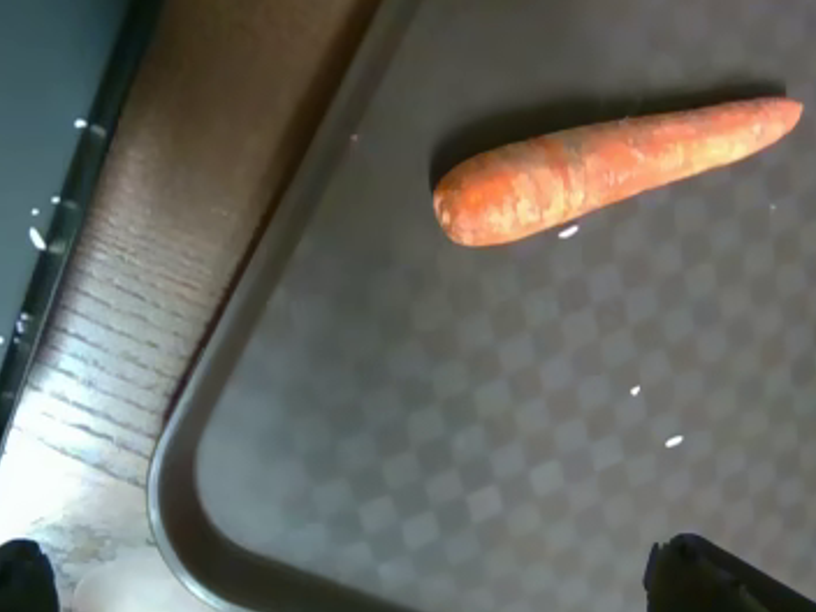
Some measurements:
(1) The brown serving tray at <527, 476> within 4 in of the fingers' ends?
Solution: nope
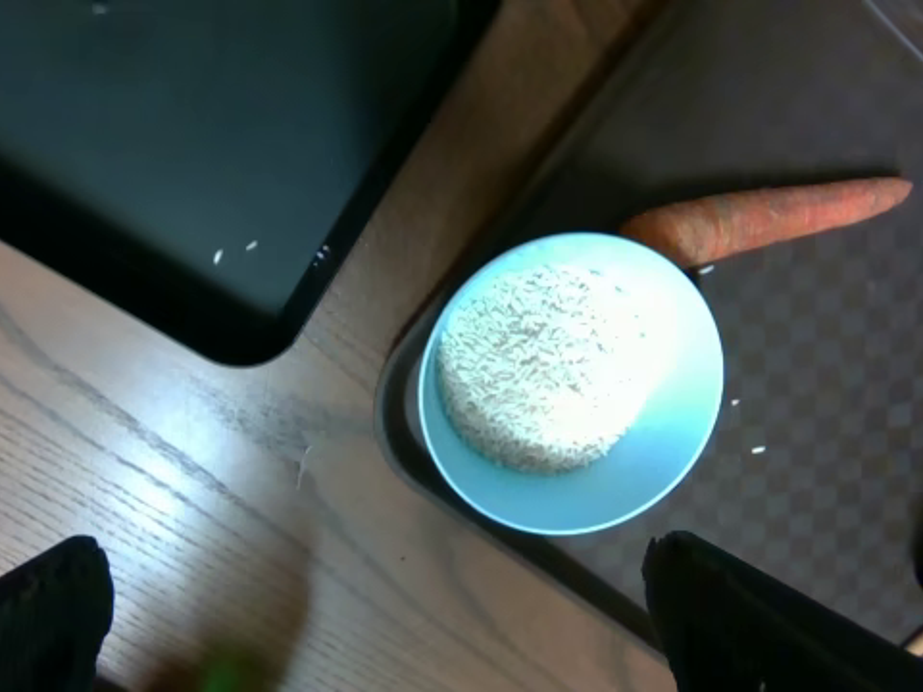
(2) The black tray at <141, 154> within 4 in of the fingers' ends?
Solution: nope
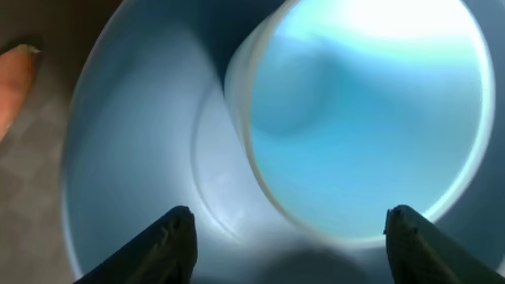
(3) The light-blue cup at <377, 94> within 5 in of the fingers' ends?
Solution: yep
